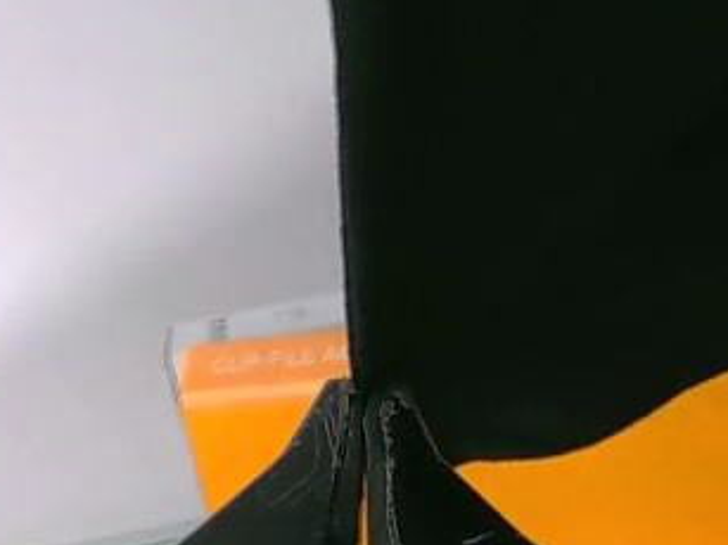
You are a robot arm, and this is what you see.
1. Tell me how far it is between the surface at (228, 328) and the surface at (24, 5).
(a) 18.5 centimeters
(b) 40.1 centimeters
(a)
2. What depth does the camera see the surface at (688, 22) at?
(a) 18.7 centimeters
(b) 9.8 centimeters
(a)
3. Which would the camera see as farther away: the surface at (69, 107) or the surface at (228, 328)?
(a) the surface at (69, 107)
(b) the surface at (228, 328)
(a)
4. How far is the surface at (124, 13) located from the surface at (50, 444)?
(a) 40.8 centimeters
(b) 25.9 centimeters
(b)
